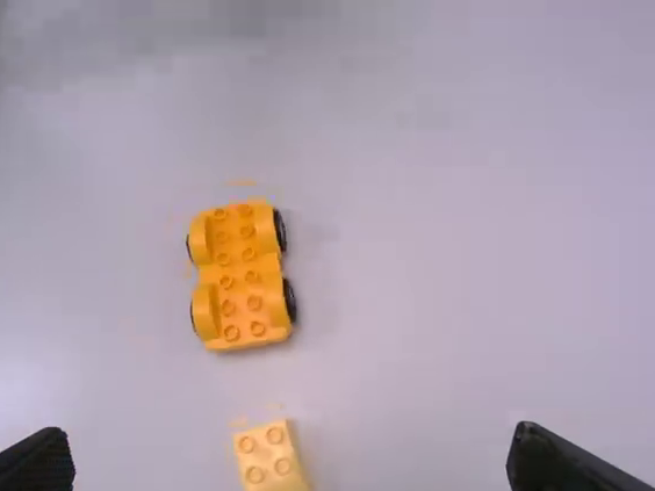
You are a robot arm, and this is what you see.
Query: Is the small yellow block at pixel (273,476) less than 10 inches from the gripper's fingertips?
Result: yes
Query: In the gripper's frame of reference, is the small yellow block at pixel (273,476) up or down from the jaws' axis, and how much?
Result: down by 4.8 inches
